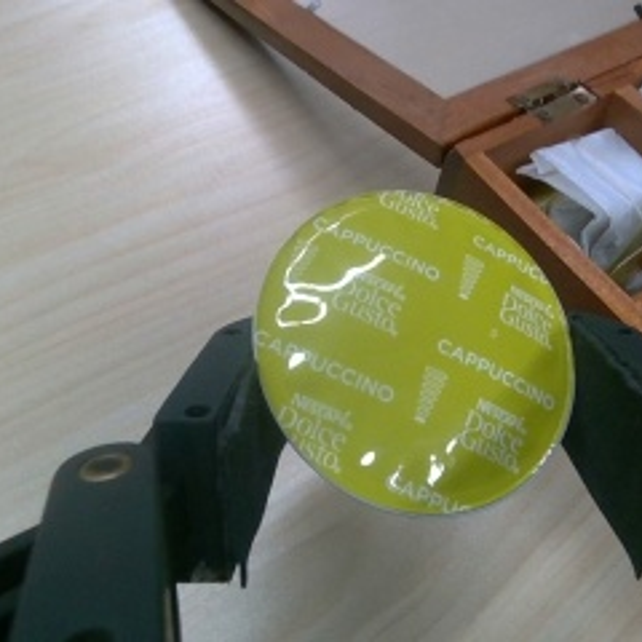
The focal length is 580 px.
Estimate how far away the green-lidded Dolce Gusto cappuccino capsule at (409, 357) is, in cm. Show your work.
Actual size ~ 4.8 cm
Endpoints: (308, 459), (520, 247)
Size in the image = sqrt((520 - 308)**2 + (459 - 247)**2) = 300 px
Distance = focal length * actual size / size in the image = 580 * 4.8 / 300 = 9.3 cm
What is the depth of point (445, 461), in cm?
8.4
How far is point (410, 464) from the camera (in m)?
0.083
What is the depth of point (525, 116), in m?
0.168
